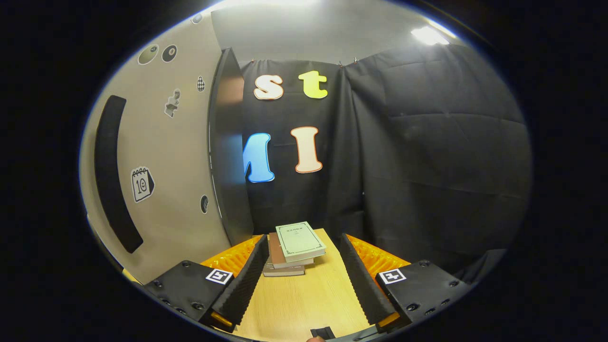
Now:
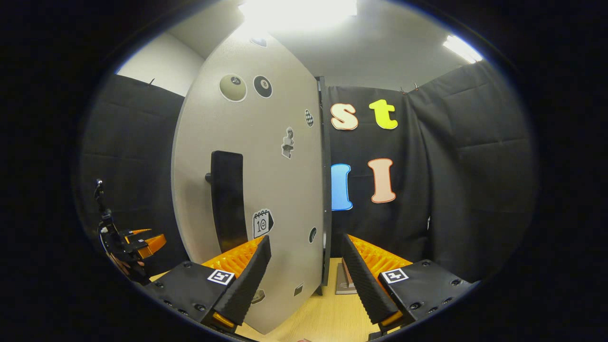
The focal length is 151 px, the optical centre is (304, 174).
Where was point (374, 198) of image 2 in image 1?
[298, 168]
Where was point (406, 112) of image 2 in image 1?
[340, 83]
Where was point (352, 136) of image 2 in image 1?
[275, 105]
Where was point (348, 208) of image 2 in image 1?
[270, 179]
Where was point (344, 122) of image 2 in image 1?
[267, 92]
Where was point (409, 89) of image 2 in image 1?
[347, 62]
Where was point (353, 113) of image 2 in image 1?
[279, 83]
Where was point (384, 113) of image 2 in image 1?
[313, 83]
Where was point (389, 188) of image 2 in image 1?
[314, 157]
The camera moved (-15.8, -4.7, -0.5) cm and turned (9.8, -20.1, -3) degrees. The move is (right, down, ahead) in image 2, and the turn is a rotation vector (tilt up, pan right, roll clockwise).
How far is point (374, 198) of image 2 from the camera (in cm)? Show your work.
Same point in image 1: (298, 168)
Lens distortion: too large to triangulate
Estimated depth ≈ 85.2 cm
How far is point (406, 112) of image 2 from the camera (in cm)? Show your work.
Same point in image 1: (340, 83)
Lens distortion: too large to triangulate
Estimated depth ≈ 87.3 cm
